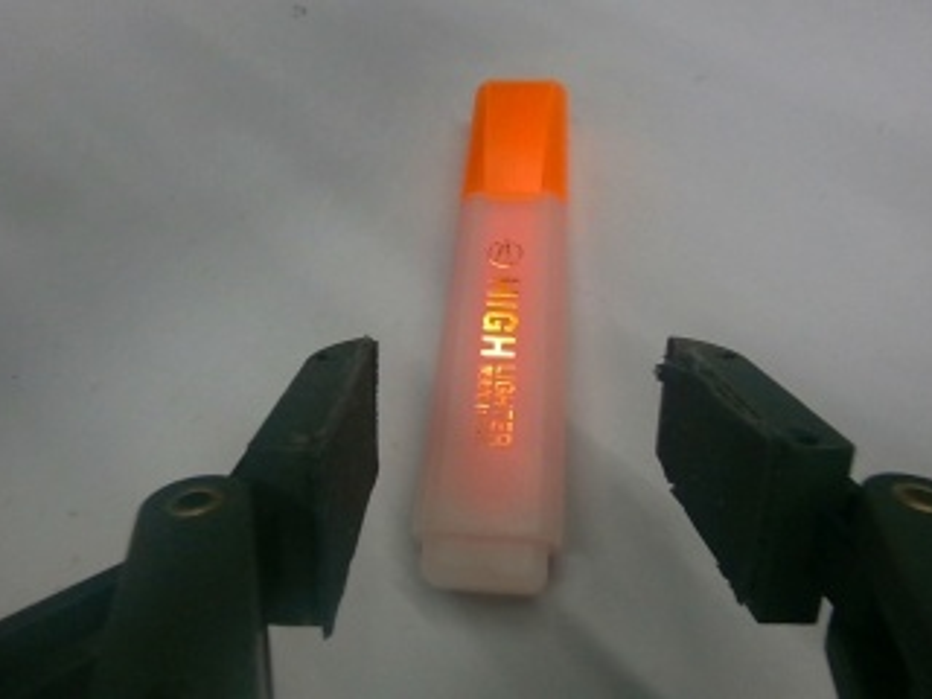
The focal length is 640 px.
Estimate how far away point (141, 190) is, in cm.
16.4
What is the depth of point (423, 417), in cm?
12.5
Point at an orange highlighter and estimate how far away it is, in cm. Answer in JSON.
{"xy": [490, 516], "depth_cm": 10.0}
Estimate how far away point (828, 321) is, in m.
0.13
